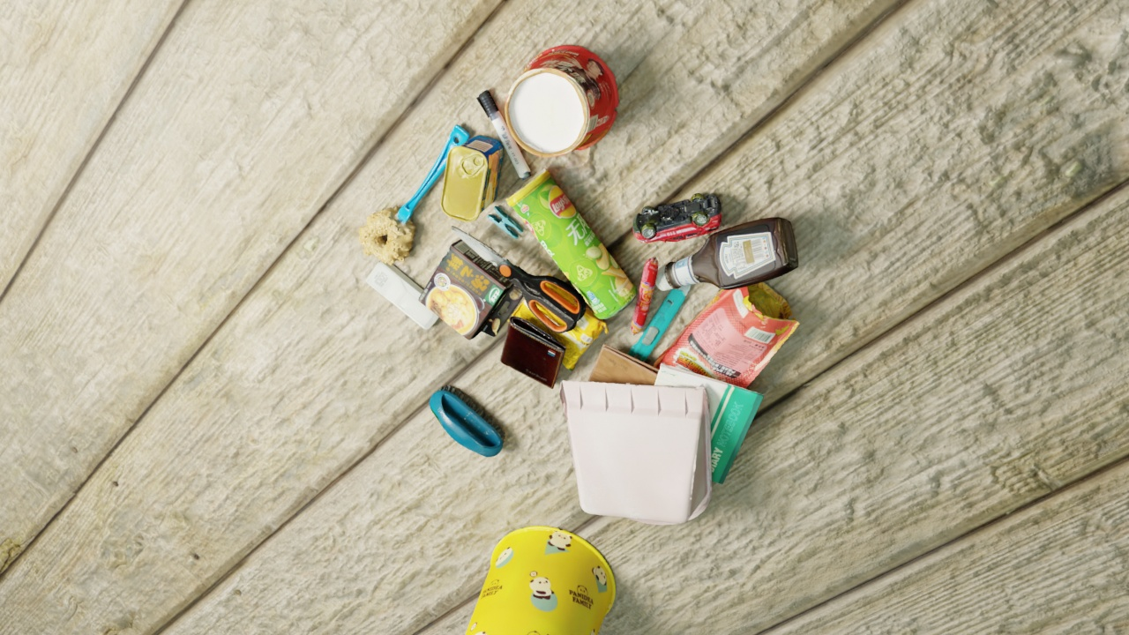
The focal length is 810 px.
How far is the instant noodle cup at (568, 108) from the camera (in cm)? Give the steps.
Edge pixels: (503, 103), (618, 102)
Real size ≈ 14.6 cm
Apparent size = √((618 - 503)² + (103 - 102)²) = 115 px
Depth = focal length × real size / apparent size = 810 × 14.6 / 115 = 102.8 cm
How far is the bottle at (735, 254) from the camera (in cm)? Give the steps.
Edge pixels: (657, 277), (796, 244)
Real size ≈ 18.8 cm
Apparent size = √((796 - 657)² + (277 - 244)²) = 143 px
Depth = focal length × real size / apparent size = 810 × 18.8 / 143 = 106.5 cm
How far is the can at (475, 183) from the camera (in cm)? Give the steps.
Edge pixels: (477, 135), (464, 221)
Real size ≈ 11.9 cm
Apparent size = √((477 - 464)² + (221 - 135)²) = 87 px
Depth = focal length × real size / apparent size = 810 × 11.9 / 87 = 110.8 cm
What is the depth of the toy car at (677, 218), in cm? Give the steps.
Edge pixels: (633, 230), (721, 209)
Real size ≈ 12.1 cm
Apparent size = √((721 - 633)² + (230 - 209)²) = 90 px
Depth = focal length × real size / apparent size = 810 × 12.1 / 90 = 108.9 cm
